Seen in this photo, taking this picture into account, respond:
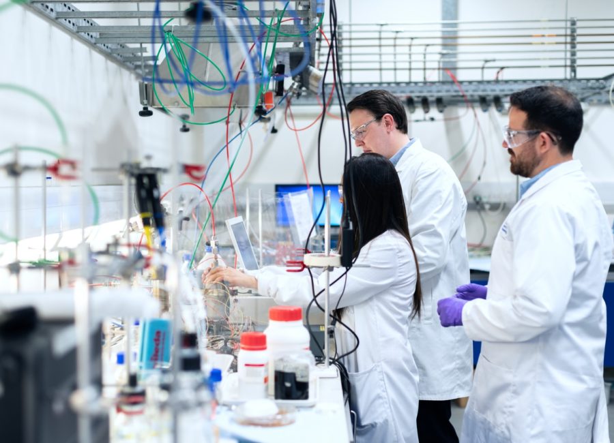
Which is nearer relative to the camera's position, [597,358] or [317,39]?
[597,358]

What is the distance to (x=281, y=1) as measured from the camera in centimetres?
145

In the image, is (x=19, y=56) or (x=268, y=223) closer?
(x=19, y=56)

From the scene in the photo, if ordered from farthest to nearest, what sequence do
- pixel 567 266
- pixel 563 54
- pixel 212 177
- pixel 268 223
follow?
pixel 563 54
pixel 268 223
pixel 212 177
pixel 567 266

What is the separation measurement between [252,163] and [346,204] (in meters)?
2.65

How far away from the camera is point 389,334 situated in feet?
4.95

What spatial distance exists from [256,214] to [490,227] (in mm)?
2081

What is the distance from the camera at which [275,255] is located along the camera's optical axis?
7.53 feet

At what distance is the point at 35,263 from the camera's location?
135 centimetres

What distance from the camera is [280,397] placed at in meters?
1.18

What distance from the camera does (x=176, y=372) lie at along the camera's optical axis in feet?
2.43

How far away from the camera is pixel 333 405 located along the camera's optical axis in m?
1.19

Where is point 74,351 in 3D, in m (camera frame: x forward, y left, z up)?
(0.76, 0.30, -0.17)

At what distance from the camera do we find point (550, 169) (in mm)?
1426

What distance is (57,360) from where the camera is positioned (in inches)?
27.7

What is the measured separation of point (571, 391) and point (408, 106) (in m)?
2.55

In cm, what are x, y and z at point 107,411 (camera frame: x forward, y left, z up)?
(73, 24, -23)

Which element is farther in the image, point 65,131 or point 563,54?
point 563,54

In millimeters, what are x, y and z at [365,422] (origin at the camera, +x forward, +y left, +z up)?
(1470, -144, -495)

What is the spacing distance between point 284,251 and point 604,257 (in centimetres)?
120

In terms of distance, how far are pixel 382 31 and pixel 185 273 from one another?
242 centimetres

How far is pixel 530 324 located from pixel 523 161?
1.35 ft

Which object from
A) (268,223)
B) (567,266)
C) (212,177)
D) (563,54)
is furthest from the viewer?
(563,54)
